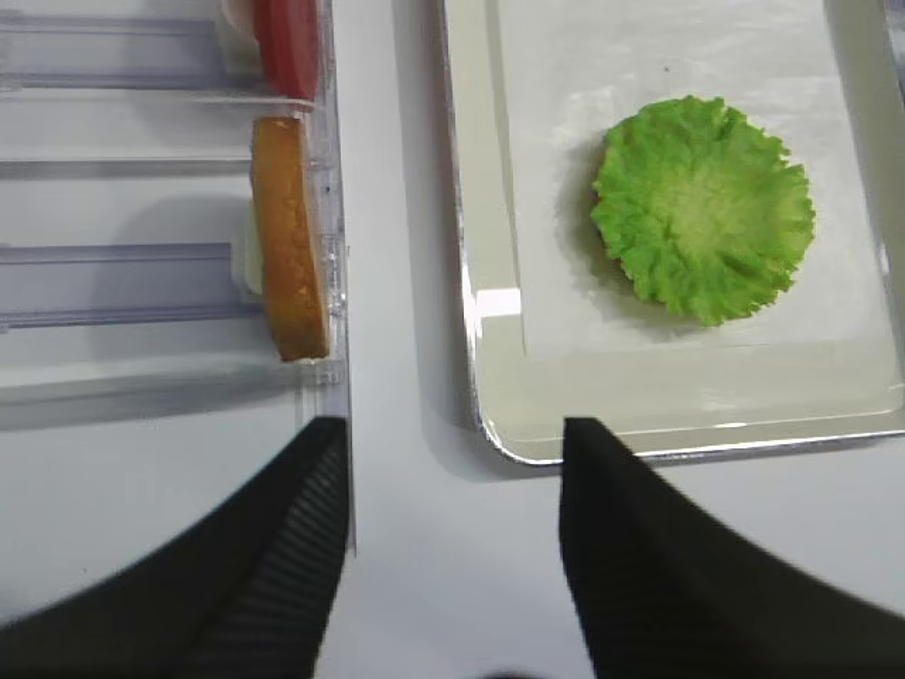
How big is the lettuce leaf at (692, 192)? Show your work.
Real span ≈ 11.3 cm
Endpoints: (637, 115), (771, 303)
Span in the image = sqrt((771 - 637)^2 + (303 - 115)^2) = 231 px
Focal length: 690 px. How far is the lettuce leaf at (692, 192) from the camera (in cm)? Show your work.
Distance from the camera = focal length * real span / span in the image = 690 * 11.3 / 231 = 33.8 cm
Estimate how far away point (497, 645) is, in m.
0.313
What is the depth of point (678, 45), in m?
0.386
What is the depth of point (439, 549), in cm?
31.6
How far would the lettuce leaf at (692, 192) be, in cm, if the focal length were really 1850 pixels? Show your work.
Distance from the camera = focal length * real span / span in the image = 1850 * 11.3 / 231 = 90.5 cm
